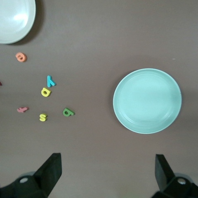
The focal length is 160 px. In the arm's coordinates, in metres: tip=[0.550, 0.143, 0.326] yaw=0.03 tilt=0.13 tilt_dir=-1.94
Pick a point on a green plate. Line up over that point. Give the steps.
Green plate: at (147, 100)
Spot straight below the gripper: (121, 94)
Error right in the picture ≈ 0.078 m
Error up in the picture ≈ -0.021 m
Picture right, in the arm's axes = (cos(yaw), sin(yaw)) = (cos(0.03), sin(0.03)) = (1.000, 0.030)
Picture up, in the arm's axes = (-sin(yaw), cos(yaw)) = (-0.030, 1.000)
Move = error right · picture right + error up · picture up = 0.078 · (1.000, 0.030) + (-0.021) · (-0.030, 1.000) = (0.079, -0.019) m
New position = tip + move = (0.550, 0.143) + (0.079, -0.019) = (0.629, 0.124) m
Distance to move = √(0.079² + (-0.019)²) = 0.081 m
Already lined up (within 0.02 m)? 0.081 ≥ 0.02, so no
